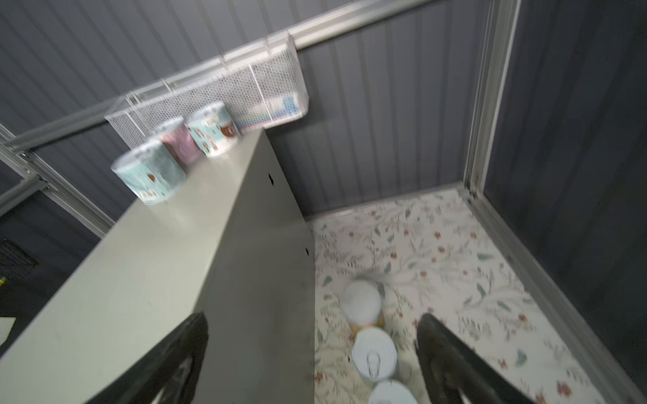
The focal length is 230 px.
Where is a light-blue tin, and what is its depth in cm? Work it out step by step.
Position in the image: (147, 169)
Edge pixels: (132, 149), (168, 197)
Apparent size = sqrt((168 - 132)**2 + (197 - 149)**2) = 60 px
Physical size ~ 9.2 cm
Distance = focal length * physical size / apparent size = 230 * 9.2 / 60 = 35.3 cm
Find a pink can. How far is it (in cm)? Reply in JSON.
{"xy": [172, 132], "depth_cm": 38.8}
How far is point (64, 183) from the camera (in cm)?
69.7
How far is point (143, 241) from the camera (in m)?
0.287
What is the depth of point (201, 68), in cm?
48.2
